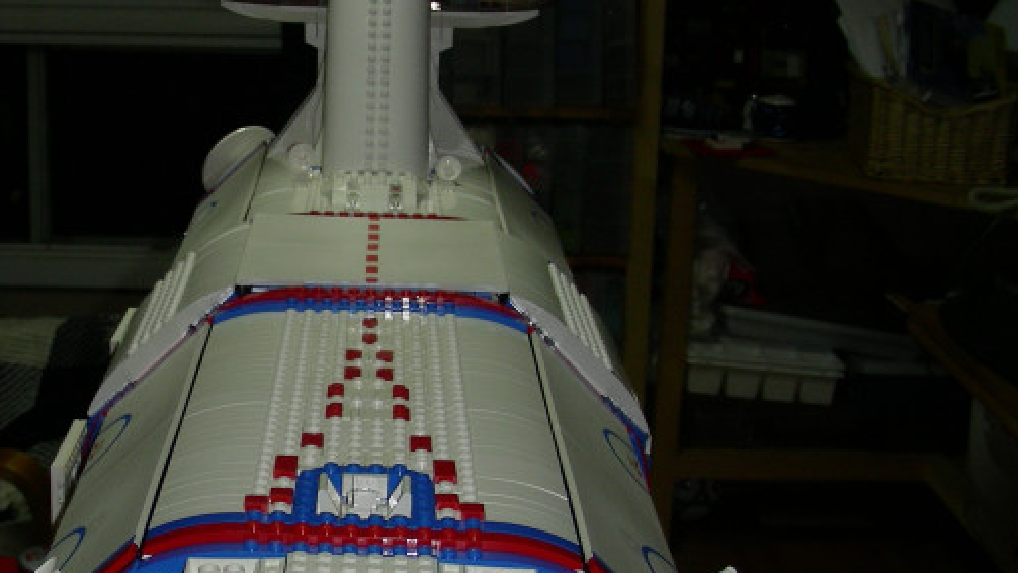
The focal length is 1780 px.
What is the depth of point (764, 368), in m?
3.386
